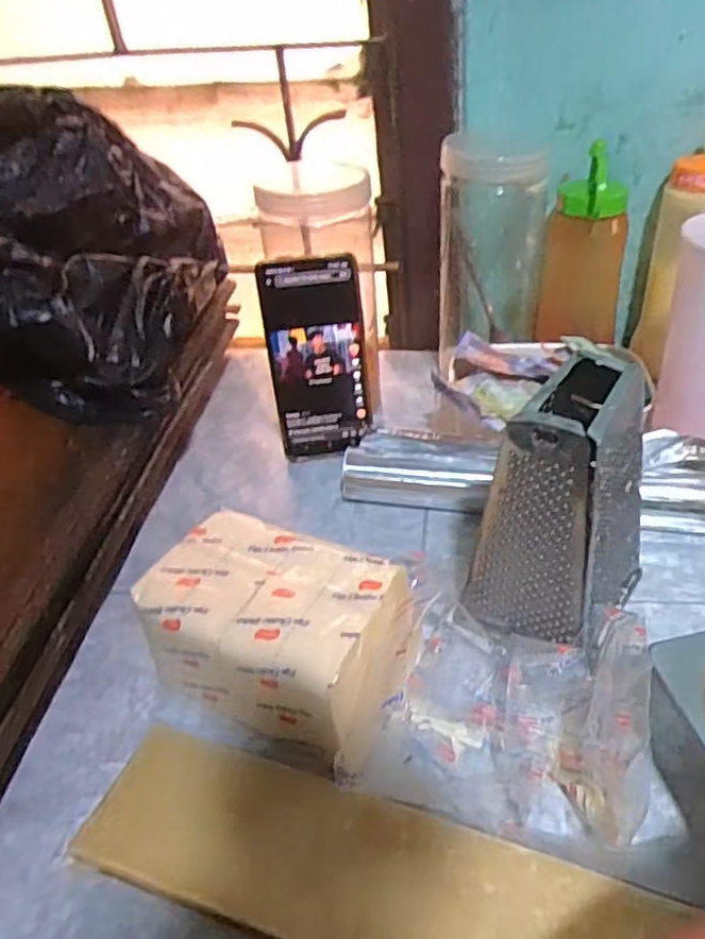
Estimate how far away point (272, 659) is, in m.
0.347
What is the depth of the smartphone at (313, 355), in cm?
53.5
